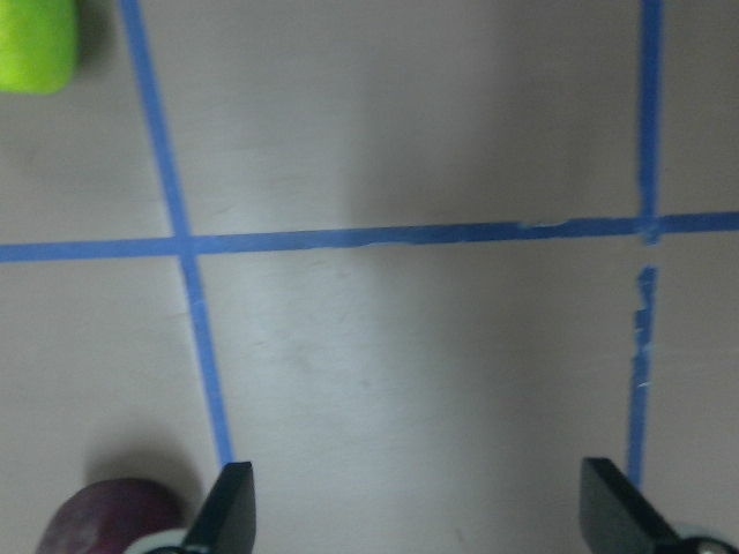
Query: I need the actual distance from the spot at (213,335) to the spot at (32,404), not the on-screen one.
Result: The real-world distance between the spot at (213,335) and the spot at (32,404) is approximately 12cm.
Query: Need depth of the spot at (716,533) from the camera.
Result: The distance from the camera to the spot at (716,533) comes out to 33cm.
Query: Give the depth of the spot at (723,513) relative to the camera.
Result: The depth of the spot at (723,513) is 32cm.
